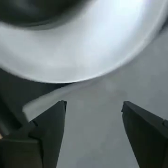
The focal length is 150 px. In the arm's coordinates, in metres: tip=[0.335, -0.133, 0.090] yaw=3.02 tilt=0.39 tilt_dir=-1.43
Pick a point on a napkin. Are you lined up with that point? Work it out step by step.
Napkin: at (158, 84)
Spot straight below the gripper: (98, 98)
Gap right in the image ≈ 0.080 m
Gap up in the image ≈ 0.020 m
Image right, in the arm's axes = (cos(yaw), sin(yaw)) = (cos(3.02), sin(3.02)) = (-0.993, 0.121)
Image up, in the arm's axes = (-sin(yaw), cos(yaw)) = (-0.121, -0.993)
Move = gap right × image right + gap up × image up = 0.080 × (-0.993, 0.121) + 0.020 × (-0.121, -0.993) = (-0.082, -0.010) m
New position = tip + move = (0.335, -0.133) + (-0.082, -0.010) = (0.253, -0.143) m
Length of the move = √((-0.082)² + (-0.010)²) = 0.083 m
Lined up (within 0.02 m)? 0.083 ≥ 0.02, so no
